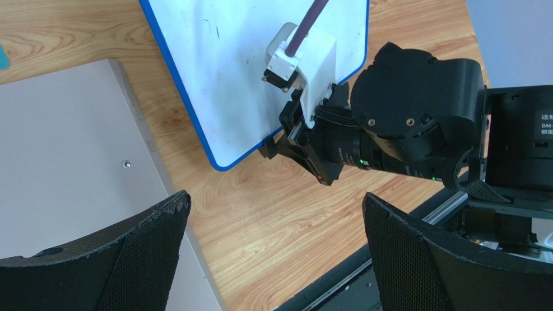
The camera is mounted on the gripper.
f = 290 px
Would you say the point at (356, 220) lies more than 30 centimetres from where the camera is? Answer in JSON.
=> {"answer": true}
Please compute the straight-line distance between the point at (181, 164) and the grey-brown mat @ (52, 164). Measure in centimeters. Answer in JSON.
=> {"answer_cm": 12.2}
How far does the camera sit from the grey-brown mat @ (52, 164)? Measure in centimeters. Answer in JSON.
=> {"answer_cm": 27.5}
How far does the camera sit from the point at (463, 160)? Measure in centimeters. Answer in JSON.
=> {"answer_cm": 18.9}
